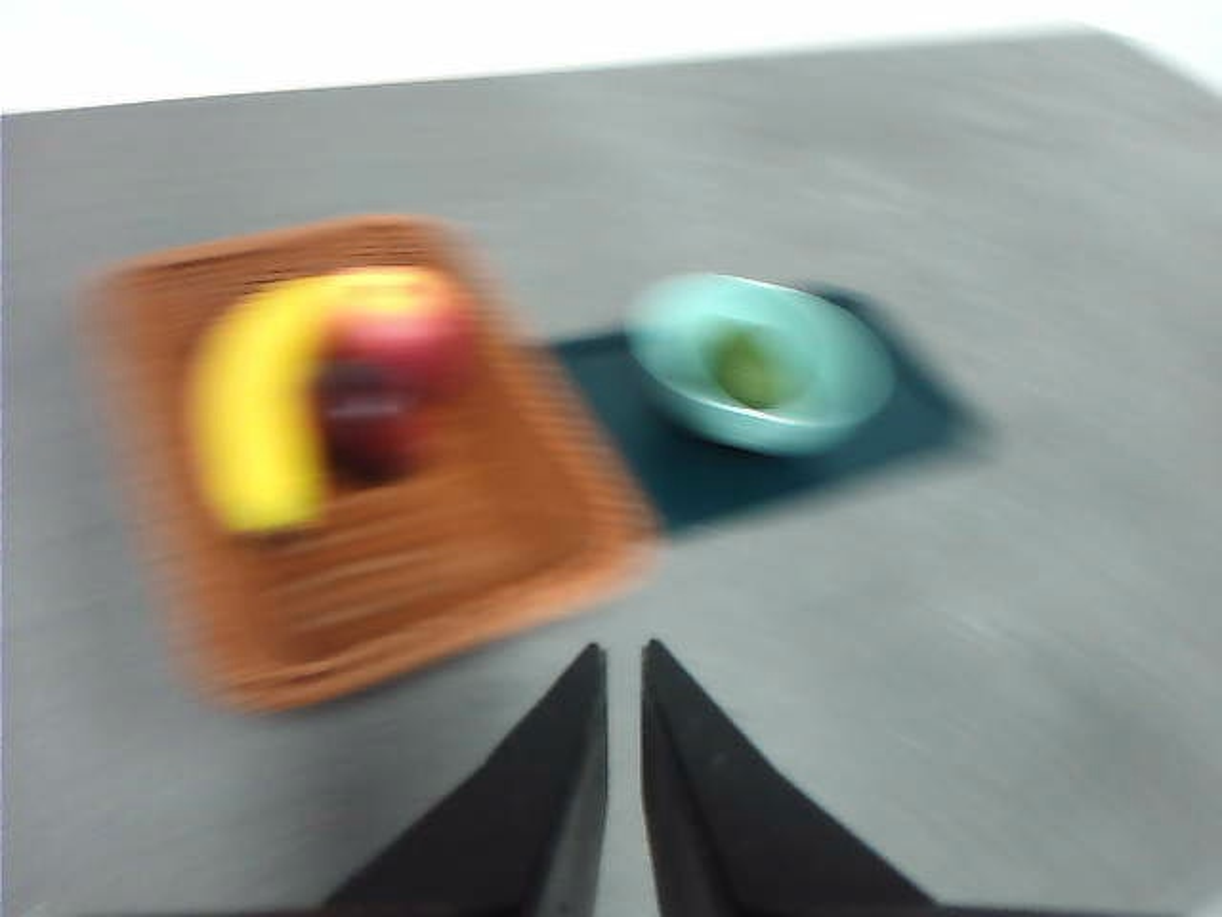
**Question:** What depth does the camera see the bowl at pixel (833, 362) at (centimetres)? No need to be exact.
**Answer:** 53 cm

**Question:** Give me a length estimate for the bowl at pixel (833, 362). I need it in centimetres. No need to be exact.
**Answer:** 18 cm

